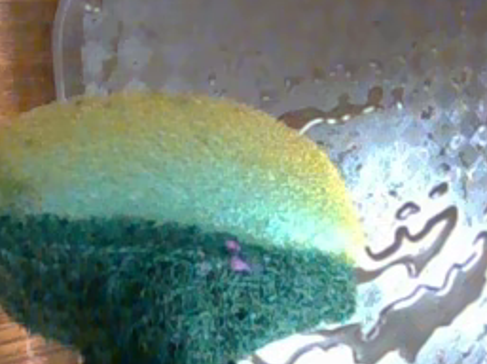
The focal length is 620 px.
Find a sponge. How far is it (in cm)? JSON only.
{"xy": [163, 224], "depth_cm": 7.6}
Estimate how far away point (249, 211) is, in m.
0.08
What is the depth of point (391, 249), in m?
0.33
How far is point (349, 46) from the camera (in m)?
0.29
